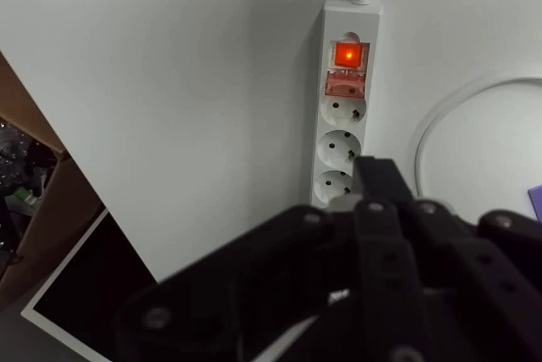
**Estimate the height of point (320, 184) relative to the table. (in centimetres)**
2.3 centimetres

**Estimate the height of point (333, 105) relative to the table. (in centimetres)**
3.4 centimetres

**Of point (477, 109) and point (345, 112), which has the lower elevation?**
point (477, 109)

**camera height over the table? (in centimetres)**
41.5 centimetres

